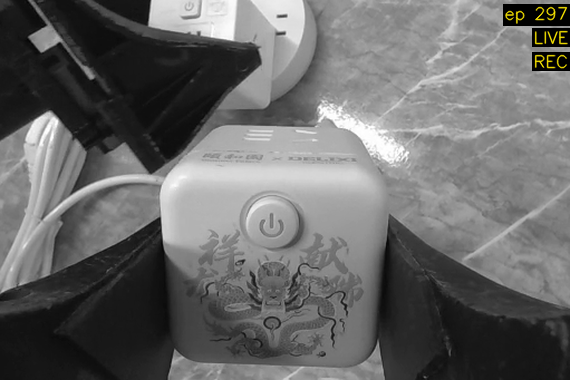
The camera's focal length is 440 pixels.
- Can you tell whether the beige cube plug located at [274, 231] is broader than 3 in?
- No.
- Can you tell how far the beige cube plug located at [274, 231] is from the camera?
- 4.1 in.
